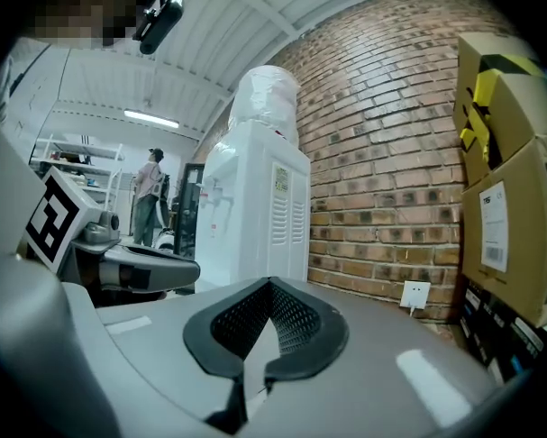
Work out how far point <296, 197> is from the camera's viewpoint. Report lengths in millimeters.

~398 mm

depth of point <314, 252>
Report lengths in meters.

~0.585 m

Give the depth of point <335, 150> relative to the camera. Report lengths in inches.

~20.8 in

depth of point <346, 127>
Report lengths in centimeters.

~48.7 cm

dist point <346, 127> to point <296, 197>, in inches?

~17.1 in

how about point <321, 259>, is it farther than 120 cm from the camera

nope

